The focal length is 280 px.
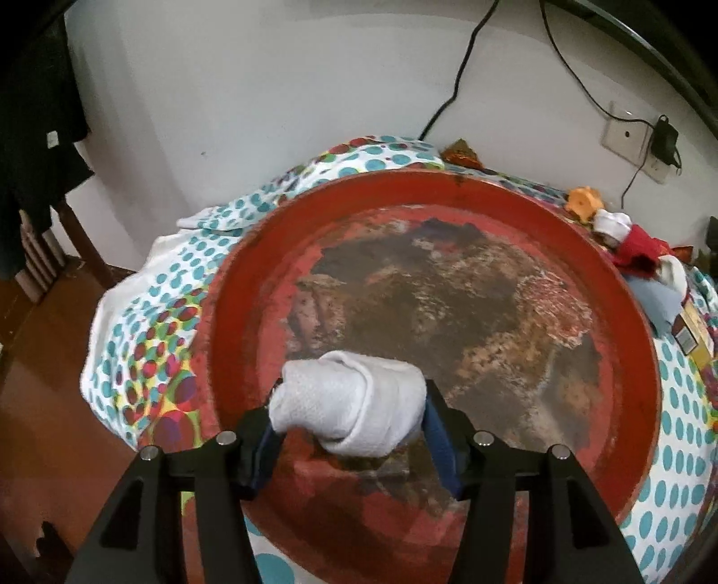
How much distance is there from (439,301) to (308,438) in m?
0.125

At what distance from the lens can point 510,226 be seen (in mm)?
246

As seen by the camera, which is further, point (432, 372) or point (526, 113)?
point (526, 113)

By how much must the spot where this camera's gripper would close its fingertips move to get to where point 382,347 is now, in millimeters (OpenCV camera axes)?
(17, -12, 36)

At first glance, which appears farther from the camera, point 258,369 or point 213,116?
point 213,116

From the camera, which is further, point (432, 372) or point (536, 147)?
point (536, 147)

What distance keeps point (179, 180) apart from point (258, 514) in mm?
723

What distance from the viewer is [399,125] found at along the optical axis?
0.350m

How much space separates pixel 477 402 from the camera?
142 mm

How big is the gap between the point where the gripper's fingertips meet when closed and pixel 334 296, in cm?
7.7

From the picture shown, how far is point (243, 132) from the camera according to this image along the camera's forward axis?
41.1 cm

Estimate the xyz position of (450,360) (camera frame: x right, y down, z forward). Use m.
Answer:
(0.059, 0.031, 0.160)

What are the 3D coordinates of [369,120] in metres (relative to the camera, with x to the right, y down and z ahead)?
(0.024, -0.294, 0.355)

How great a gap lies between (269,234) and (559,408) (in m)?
0.237

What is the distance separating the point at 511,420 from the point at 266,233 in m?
0.206

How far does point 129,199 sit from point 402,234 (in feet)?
2.984

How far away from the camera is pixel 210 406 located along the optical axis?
10.3 cm

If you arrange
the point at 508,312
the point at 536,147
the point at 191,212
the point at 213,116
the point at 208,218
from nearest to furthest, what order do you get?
the point at 508,312, the point at 536,147, the point at 213,116, the point at 208,218, the point at 191,212

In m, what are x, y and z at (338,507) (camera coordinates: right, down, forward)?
(-0.008, 0.095, 0.108)

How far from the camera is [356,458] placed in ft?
0.413

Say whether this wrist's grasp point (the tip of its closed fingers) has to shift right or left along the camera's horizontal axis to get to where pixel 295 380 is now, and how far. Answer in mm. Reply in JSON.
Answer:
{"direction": "left", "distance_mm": 20}

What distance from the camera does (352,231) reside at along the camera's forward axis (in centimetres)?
23.8

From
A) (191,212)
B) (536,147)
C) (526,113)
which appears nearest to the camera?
(526,113)

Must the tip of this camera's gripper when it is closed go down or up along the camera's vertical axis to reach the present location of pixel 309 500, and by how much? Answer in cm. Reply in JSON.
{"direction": "down", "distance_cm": 5.7}

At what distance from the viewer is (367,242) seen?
228 mm

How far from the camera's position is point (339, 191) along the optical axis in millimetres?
233

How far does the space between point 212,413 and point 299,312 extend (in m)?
0.095
